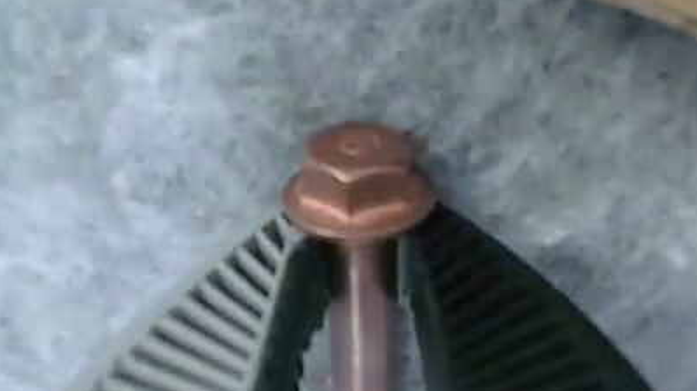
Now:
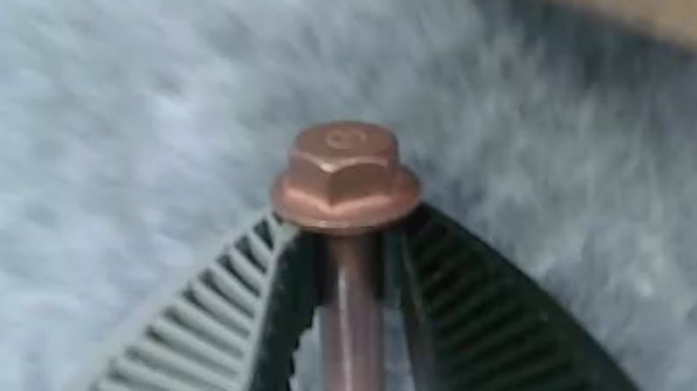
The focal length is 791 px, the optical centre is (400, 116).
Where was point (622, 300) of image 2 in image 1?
[651, 270]
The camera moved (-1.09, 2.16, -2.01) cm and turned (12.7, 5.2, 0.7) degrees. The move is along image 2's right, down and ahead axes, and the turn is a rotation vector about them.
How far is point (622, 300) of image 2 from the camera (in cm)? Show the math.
Same point in image 1: (651, 270)
Lens distortion: small
Without the rotation = (651, 270) rotated by (-12.7, -5.2, -0.7) degrees = (591, 454)
Parallax in y = 454 − 300 = 154 px
Pixels from centre = 454 − 116 = 338 px
Depth = (focal length × move down − pixels from centre × move ahead) ÷ parallax = (791 × 2.16 − 338 × (-2.01)) ÷ 154 = (1708.56 − (-679.38)) ÷ 154 = 2387.94 ÷ 154 = 15.5 cm
